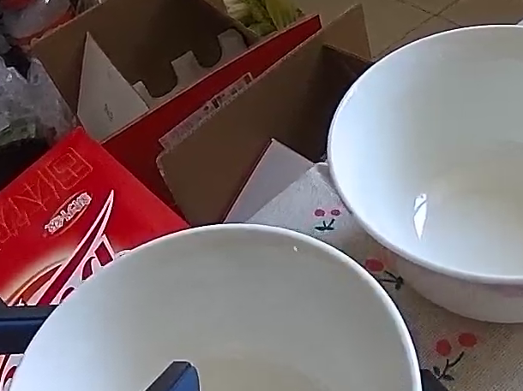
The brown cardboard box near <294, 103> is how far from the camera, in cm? 69.7cm.
